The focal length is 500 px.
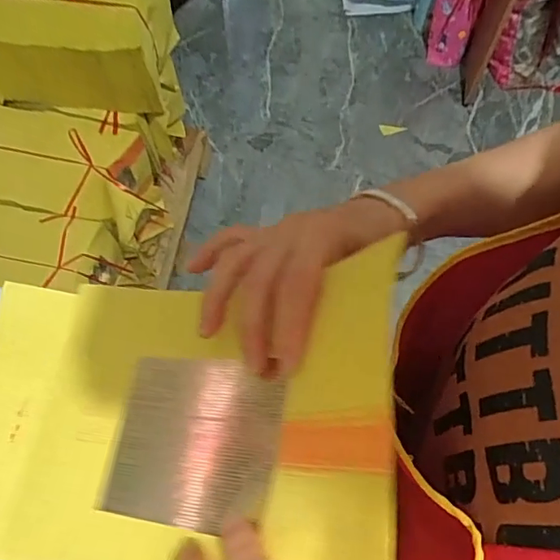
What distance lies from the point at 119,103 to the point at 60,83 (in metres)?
0.12

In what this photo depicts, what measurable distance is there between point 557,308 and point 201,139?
1518mm

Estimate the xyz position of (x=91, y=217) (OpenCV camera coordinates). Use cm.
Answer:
(-37.7, -12.0, 104.8)

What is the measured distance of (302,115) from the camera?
1767 millimetres

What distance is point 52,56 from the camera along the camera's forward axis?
104.6 cm

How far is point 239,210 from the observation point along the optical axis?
5.294ft

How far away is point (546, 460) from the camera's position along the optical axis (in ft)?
0.52

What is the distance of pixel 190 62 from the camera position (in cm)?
179.8

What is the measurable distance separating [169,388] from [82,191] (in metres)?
0.89

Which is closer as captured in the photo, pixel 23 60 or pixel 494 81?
pixel 23 60

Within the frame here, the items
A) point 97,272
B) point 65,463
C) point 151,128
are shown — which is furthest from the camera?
point 151,128

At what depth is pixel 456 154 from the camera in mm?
1749

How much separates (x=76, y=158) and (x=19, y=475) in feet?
3.12

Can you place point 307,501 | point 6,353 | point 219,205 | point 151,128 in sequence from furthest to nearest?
point 219,205 → point 151,128 → point 6,353 → point 307,501

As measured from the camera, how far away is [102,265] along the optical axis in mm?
1056

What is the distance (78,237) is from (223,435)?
873 millimetres

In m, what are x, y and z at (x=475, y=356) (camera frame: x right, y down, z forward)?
(0.079, 0.031, 0.198)

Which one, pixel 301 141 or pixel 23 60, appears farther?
pixel 301 141

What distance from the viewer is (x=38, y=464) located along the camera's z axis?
11.01 inches

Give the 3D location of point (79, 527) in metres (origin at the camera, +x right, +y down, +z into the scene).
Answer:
(-0.106, 0.131, 0.255)

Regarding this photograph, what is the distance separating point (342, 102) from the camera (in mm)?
1799

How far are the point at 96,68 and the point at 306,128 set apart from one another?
0.82 metres
